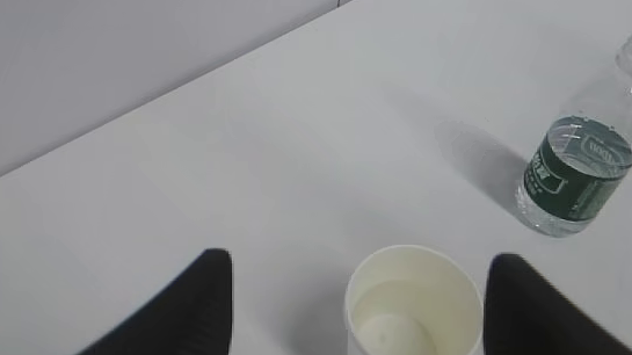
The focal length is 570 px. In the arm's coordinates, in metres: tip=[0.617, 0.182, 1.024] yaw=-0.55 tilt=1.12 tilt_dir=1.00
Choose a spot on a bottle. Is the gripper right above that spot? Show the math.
Bottle: pixel (581, 166)
Where the gripper would land: below the picture
Offset right in the picture ≈ 0.163 m
Offset up in the picture ≈ 0.193 m
Picture right, in the arm's axes = (cos(yaw), sin(yaw)) = (cos(-0.55), sin(-0.55)) = (0.853, -0.523)
Picture up, in the arm's axes = (-sin(yaw), cos(yaw)) = (0.523, 0.853)
Move = offset right · picture right + offset up · picture up = 0.163 · (0.853, -0.523) + 0.193 · (0.523, 0.853) = (0.240, 0.079) m
Goal = tip + move = (0.617, 0.182) + (0.240, 0.079) = (0.857, 0.261) m
Distance to move = √(0.240² + 0.079²) = 0.253 m
Lined up (within 0.02 m)? 0.253 ≥ 0.02, so no
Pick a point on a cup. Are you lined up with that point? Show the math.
Cup: pixel (413, 328)
Where the gripper would land: below the picture
Offset right in the picture ≈ 0.046 m
Offset up in the picture ≈ 0.097 m
Picture right, in the arm's axes = (cos(yaw), sin(yaw)) = (cos(-0.55), sin(-0.55)) = (0.853, -0.523)
Picture up, in the arm's axes = (-sin(yaw), cos(yaw)) = (0.523, 0.853)
Move = offset right · picture right + offset up · picture up = 0.046 · (0.853, -0.523) + 0.097 · (0.523, 0.853) = (0.090, 0.059) m
Goal = tip + move = (0.617, 0.182) + (0.090, 0.059) = (0.707, 0.241) m
Distance to move = √(0.090² + 0.059²) = 0.108 m
Lined up (within 0.02 m)? 0.108 ≥ 0.02, so no
